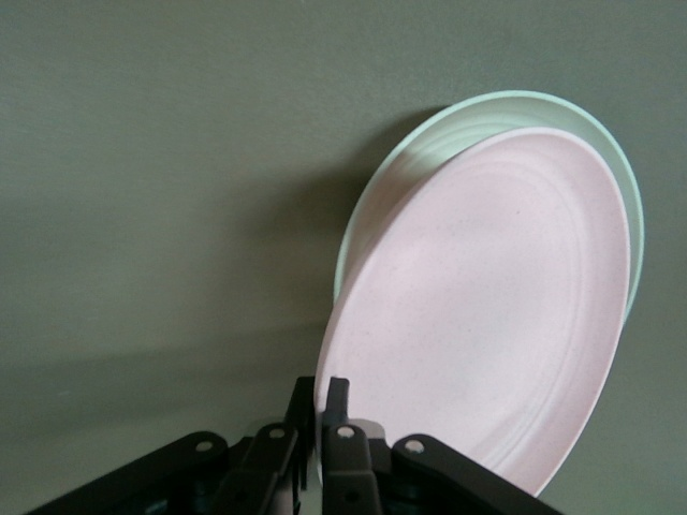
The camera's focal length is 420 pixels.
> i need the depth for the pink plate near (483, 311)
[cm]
18.9
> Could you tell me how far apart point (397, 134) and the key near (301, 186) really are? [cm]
not in this picture
